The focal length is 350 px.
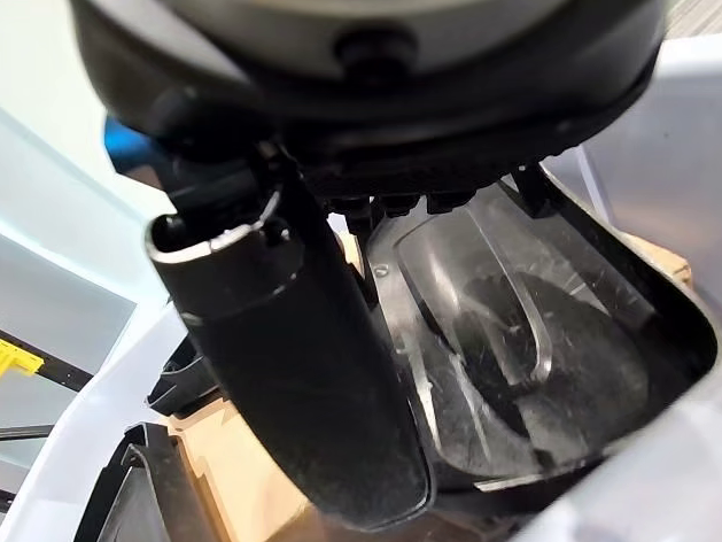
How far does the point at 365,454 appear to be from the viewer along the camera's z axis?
0.251 ft

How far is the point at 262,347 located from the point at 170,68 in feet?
0.142

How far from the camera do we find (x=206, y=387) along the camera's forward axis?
295 mm

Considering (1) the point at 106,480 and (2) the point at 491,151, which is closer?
(2) the point at 491,151

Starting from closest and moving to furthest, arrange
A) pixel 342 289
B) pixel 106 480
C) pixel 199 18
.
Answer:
pixel 199 18 < pixel 342 289 < pixel 106 480

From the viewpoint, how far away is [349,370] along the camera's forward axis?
67mm

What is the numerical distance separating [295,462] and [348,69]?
0.245 ft

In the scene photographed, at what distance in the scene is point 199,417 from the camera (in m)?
0.286

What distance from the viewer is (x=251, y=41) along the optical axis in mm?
46

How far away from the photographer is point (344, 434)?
0.238 ft

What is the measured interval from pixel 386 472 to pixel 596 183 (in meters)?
0.184

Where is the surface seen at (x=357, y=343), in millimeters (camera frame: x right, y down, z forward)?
(-1, 15, 68)

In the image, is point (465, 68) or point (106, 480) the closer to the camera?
point (465, 68)

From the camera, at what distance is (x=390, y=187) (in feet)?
0.232

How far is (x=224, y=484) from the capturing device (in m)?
0.218

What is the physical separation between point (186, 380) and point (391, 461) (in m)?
0.270

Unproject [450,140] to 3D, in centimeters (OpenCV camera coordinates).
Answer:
(1.5, -2.1, 5.9)

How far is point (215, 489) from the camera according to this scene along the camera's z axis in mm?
220

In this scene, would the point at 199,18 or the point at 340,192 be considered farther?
the point at 340,192

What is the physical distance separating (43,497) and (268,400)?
0.397m

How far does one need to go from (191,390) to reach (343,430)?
0.914 feet

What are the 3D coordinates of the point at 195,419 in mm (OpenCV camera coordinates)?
(-141, 127, 289)

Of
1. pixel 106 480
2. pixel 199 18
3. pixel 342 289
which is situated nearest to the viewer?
pixel 199 18
